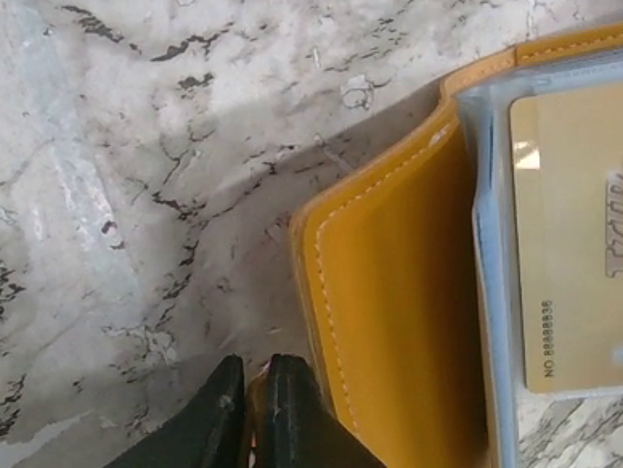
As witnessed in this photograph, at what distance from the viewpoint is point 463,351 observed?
0.176 meters

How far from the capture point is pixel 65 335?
0.412 ft

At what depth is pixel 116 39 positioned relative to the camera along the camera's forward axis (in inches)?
4.73

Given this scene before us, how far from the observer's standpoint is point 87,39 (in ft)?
0.385

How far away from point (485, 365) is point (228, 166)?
8.2cm

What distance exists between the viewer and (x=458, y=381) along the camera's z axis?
175mm

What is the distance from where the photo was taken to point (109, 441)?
0.136 metres

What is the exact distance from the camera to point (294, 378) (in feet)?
0.409

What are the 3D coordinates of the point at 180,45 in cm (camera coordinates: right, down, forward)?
(-2.4, -3.4, 12.7)

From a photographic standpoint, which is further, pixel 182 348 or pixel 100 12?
pixel 182 348

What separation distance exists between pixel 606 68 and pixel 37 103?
117mm

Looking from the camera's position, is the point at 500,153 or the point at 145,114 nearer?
the point at 145,114

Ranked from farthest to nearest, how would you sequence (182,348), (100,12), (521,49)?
(521,49) → (182,348) → (100,12)

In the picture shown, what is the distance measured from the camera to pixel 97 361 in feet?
0.428

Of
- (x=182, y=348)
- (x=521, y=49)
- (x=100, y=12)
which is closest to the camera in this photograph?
(x=100, y=12)

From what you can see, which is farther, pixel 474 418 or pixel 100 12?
pixel 474 418

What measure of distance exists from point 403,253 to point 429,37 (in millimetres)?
51

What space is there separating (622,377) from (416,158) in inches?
3.49

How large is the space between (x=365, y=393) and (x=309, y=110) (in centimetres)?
6.0

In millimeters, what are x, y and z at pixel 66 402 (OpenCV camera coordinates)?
(-46, 32, 128)

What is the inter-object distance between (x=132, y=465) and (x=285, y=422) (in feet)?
0.083

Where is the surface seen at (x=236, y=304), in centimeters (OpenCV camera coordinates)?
(-1.6, 1.5, 14.7)

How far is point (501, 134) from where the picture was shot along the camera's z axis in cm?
15.9
